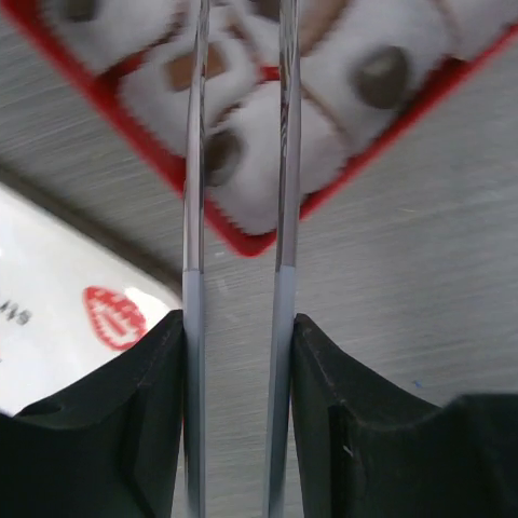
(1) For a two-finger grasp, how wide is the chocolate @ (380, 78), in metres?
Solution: 0.033
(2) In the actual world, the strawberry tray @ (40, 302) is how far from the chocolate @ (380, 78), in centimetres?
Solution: 29.2
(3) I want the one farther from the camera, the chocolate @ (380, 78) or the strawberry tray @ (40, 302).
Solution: strawberry tray
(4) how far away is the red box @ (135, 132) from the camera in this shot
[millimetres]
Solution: 272
